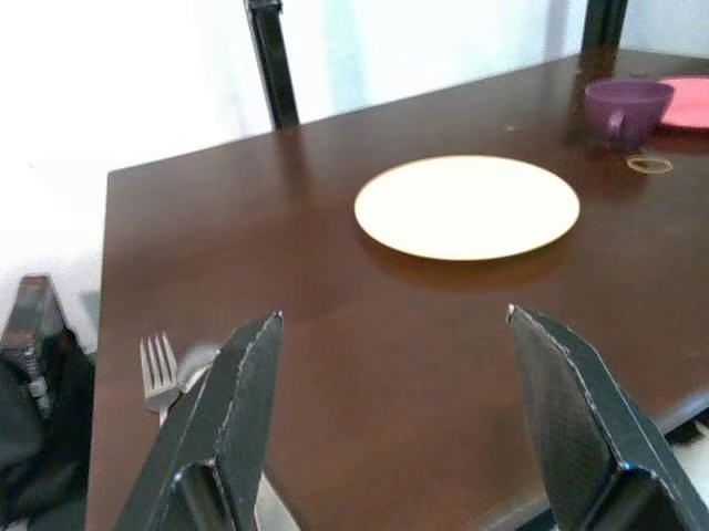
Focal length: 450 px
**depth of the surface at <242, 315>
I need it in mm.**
351 millimetres

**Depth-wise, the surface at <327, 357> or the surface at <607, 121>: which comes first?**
the surface at <327, 357>

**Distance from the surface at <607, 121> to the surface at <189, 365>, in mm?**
501 millimetres

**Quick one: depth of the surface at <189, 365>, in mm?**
314 millimetres

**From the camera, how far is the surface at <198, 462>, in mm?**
64 millimetres

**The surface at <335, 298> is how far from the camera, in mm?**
357 millimetres

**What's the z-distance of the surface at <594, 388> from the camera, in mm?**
77 millimetres

